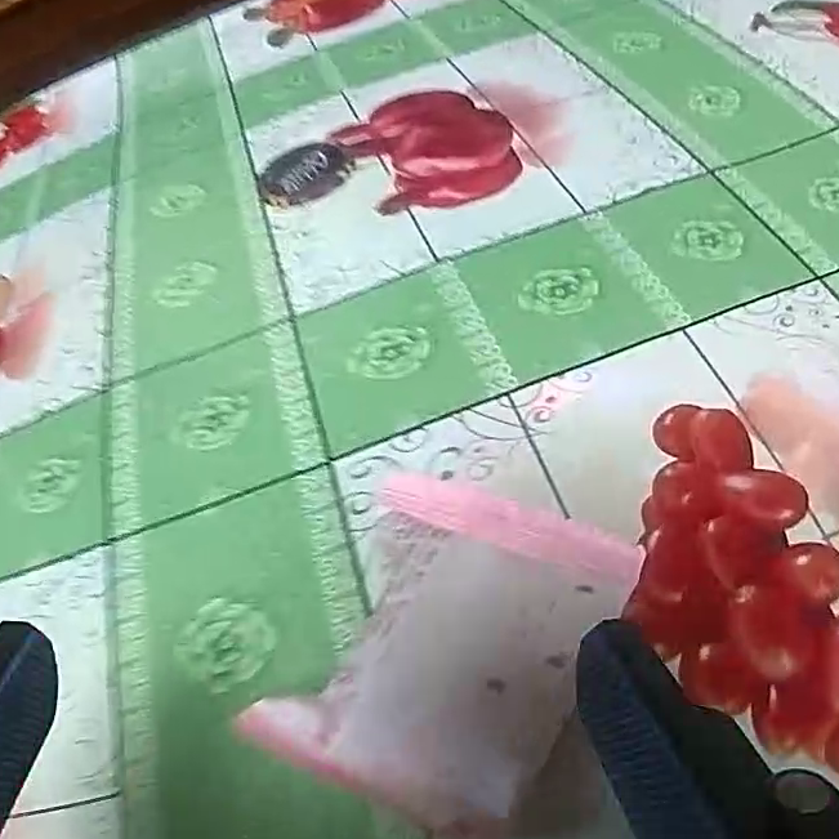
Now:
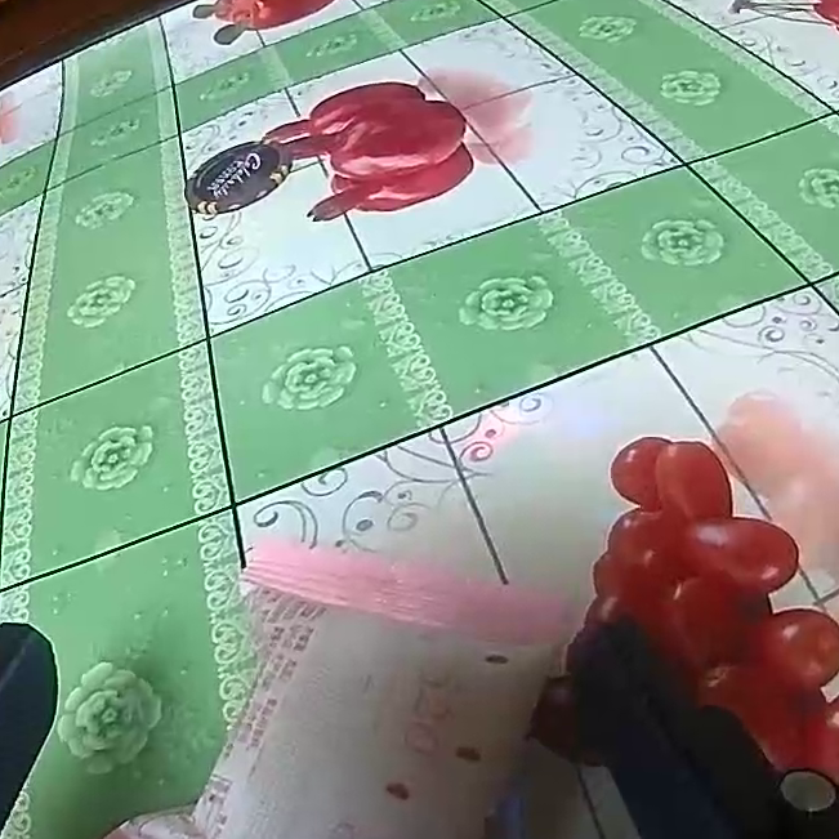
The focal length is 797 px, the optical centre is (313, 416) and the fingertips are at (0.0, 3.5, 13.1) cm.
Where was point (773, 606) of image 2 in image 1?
[789, 539]
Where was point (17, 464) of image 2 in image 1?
[117, 429]
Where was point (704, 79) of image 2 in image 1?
[725, 93]
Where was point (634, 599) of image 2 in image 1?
[675, 532]
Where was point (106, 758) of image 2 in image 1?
[224, 679]
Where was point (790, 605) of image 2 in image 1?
[802, 539]
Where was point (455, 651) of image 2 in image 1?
[536, 570]
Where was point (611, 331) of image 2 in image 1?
[649, 316]
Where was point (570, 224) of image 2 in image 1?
[610, 224]
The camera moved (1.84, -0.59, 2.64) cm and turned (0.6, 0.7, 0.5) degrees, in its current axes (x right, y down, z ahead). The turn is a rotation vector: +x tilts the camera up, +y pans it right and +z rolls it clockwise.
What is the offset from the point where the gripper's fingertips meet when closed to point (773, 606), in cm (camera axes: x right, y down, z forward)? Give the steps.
In image 1: (789, 539)
Lens distortion: too large to triangulate
Depth: about 11.4 cm
Right of the camera: about 7.7 cm
Down from the camera: about 3.2 cm
Offset = (right, down, depth) - fingertips = (7.7, 3.2, 11.4) - (0.0, 3.5, 13.1) = (7.7, -0.3, -1.7) cm
Between the fingers? no
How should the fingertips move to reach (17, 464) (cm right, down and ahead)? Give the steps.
In image 1: (117, 429)
Lens distortion: too large to triangulate
Depth: about 19.7 cm
Right of the camera: about -7.7 cm
Down from the camera: about 1.3 cm
Offset = (right, down, depth) - fingertips = (-7.7, 1.3, 19.7) - (0.0, 3.5, 13.1) = (-7.7, -2.2, 6.6) cm
Between the fingers? no
